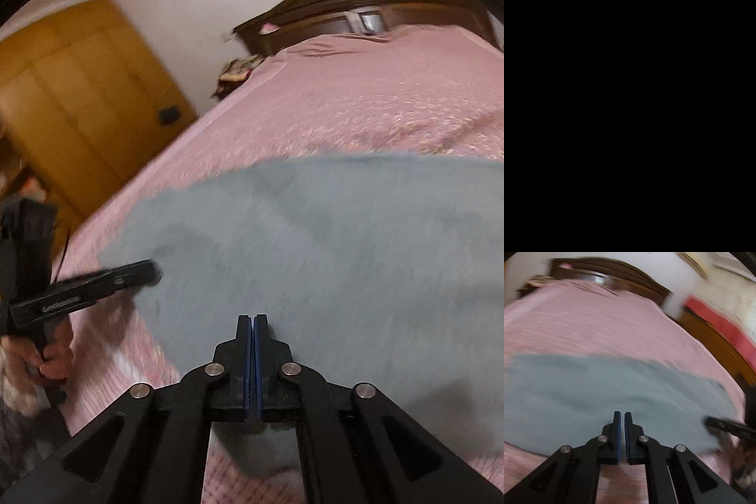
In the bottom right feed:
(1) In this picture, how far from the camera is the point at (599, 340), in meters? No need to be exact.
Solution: About 0.27 meters.
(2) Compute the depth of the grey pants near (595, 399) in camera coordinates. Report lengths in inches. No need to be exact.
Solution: About 6 inches.
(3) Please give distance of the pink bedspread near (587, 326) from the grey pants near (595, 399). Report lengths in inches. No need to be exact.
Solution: About 10 inches.
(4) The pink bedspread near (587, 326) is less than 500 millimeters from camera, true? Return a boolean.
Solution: True
